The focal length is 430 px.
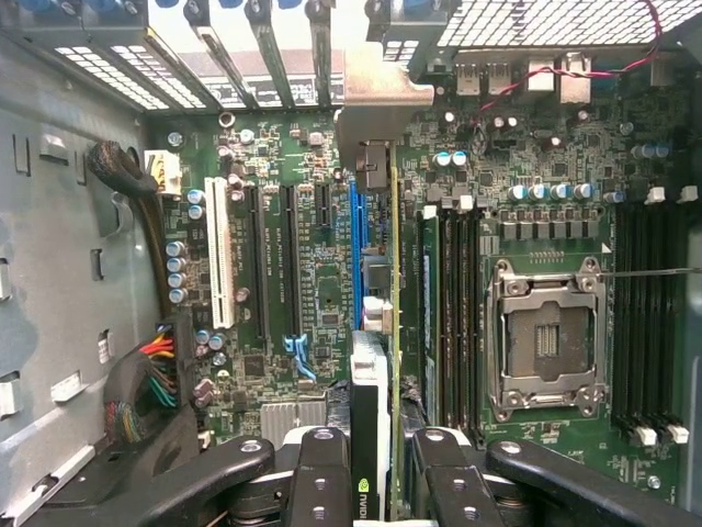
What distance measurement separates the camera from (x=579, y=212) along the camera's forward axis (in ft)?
0.86

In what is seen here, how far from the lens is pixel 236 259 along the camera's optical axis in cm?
25.8

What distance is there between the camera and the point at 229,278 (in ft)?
0.83

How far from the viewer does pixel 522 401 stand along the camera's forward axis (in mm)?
269

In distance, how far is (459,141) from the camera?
0.26 metres

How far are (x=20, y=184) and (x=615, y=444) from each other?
1.140ft

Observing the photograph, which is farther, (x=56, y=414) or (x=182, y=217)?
(x=182, y=217)

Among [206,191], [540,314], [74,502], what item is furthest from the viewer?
[540,314]

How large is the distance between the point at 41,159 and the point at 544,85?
237 millimetres

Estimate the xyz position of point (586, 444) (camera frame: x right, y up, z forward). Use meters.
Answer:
(0.153, -0.114, 0.278)

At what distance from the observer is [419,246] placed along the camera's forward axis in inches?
10.21

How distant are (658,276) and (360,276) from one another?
18.8 cm

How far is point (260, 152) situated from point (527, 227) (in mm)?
164

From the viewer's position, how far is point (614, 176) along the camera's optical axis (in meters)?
0.26

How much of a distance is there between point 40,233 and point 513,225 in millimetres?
236

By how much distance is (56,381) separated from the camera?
0.17 m

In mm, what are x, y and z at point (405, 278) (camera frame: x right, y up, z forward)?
(33, -6, 262)

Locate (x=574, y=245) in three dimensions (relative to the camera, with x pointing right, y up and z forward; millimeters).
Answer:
(138, 14, 265)

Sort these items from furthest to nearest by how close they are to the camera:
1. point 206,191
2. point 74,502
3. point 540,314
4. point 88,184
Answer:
point 540,314 > point 206,191 > point 88,184 > point 74,502

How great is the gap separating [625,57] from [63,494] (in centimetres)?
33.4

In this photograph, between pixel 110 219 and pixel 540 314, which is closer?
pixel 110 219

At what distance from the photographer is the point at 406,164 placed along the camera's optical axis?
25.7 cm

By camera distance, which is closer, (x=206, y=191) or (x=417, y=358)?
(x=206, y=191)
